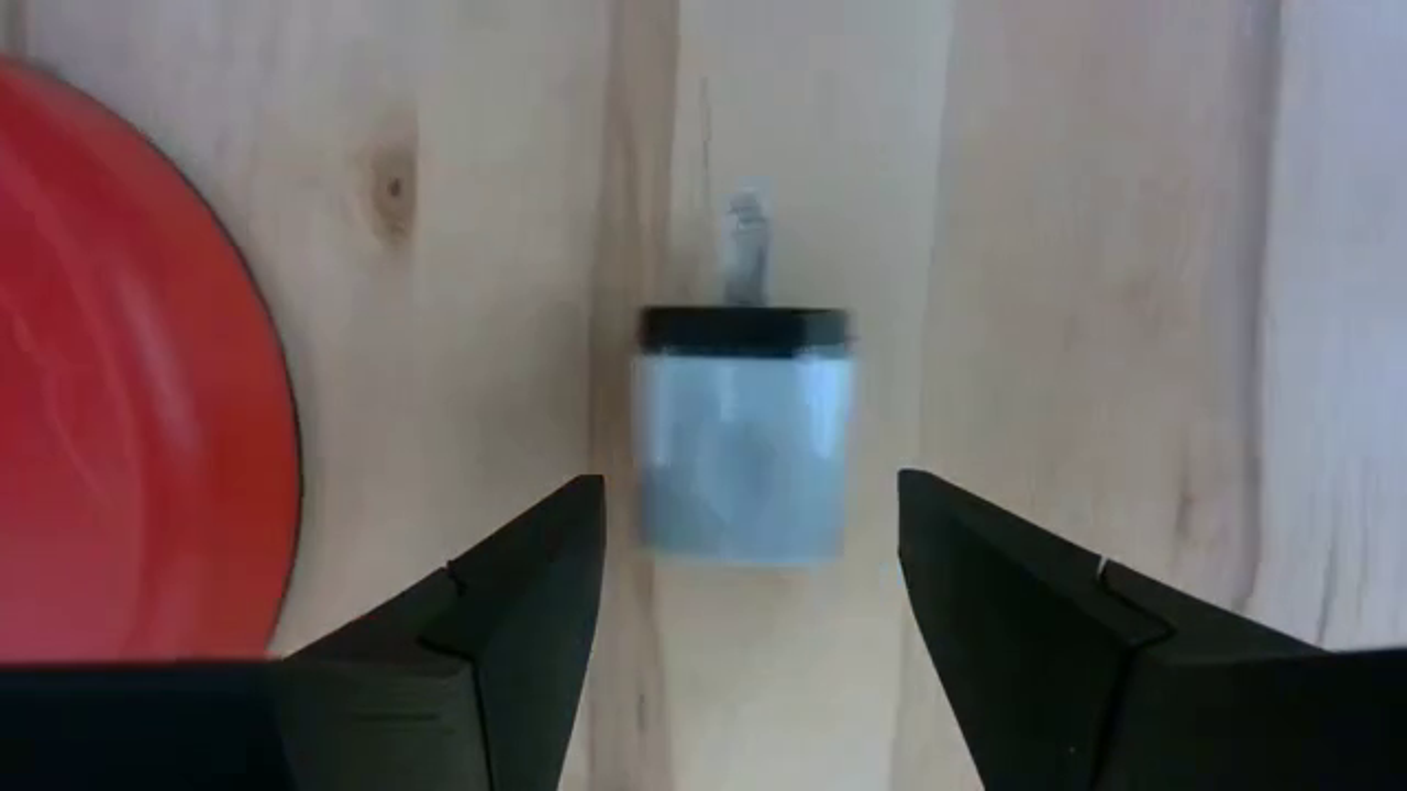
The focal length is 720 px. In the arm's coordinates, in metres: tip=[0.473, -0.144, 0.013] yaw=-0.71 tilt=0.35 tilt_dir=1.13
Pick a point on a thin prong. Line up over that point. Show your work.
Thin prong: pixel (748, 255)
Where the gripper would land: (768, 513)
Gap right in the picture ≈ -0.003 m
Gap up in the picture ≈ 0.042 m
Picture right, in the arm's axes = (cos(yaw), sin(yaw)) = (cos(-0.71), sin(-0.71)) = (0.758, -0.652)
Picture up, in the arm's axes = (-sin(yaw), cos(yaw)) = (0.652, 0.758)
Move = gap right × picture right + gap up × picture up = -0.003 × (0.758, -0.652) + 0.042 × (0.652, 0.758) = (0.025, 0.034) m
Target = tip + move = (0.473, -0.144) + (0.025, 0.034) = (0.498, -0.110) m
Distance to move = √(0.025² + 0.034²) = 0.042 m
Already lined up (within 0.02 m)? 0.042 ≥ 0.02, so no
